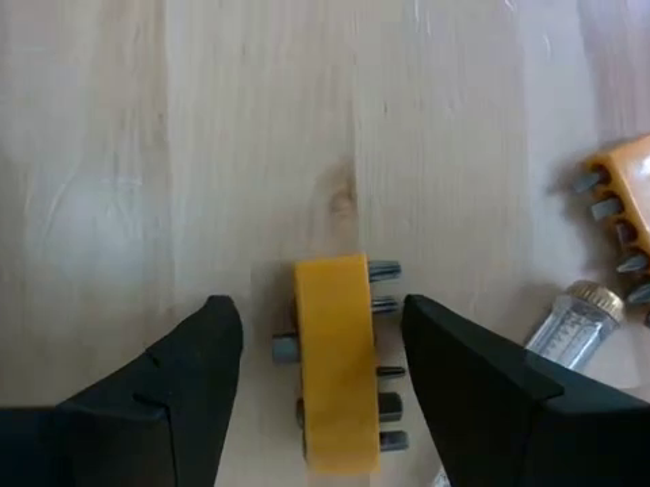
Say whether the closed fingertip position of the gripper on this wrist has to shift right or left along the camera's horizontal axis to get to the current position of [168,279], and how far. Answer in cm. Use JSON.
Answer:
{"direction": "left", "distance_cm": 4.0}

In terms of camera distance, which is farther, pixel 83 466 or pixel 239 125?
pixel 239 125

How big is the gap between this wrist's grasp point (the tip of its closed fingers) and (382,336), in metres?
0.013

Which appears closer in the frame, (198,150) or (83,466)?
(83,466)

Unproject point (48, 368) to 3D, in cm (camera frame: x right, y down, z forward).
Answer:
(-6.5, 2.9, 9.8)

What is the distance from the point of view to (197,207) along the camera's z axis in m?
0.104

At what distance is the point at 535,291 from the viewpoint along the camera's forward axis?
0.119 meters

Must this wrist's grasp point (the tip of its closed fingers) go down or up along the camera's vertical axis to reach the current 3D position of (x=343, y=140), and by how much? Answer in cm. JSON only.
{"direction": "up", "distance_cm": 4.4}

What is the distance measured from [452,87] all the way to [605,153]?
0.136 ft

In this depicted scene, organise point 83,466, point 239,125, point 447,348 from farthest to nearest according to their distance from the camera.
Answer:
point 239,125, point 447,348, point 83,466

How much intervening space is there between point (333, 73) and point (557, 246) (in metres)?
0.074

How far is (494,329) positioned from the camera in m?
0.117

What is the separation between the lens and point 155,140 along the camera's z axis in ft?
0.337

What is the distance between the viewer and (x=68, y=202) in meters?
0.099

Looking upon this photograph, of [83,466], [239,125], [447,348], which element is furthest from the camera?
[239,125]

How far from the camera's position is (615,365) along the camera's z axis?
0.122m

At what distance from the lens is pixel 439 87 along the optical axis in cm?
11.5

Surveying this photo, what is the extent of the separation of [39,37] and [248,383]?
9.7 centimetres

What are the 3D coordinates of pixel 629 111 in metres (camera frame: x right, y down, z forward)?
(0.082, -0.036, 0.124)

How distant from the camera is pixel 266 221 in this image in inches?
4.21

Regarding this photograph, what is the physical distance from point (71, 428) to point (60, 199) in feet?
0.265

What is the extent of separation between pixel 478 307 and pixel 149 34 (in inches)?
4.19

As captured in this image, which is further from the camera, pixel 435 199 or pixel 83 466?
pixel 435 199

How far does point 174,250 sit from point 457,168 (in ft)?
0.243

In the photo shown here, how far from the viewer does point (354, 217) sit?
11.1cm

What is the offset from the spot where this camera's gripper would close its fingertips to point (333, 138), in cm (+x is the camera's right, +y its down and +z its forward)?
(0.0, -4.4, 0.0)

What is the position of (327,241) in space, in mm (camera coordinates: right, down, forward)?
(0, -1, 110)
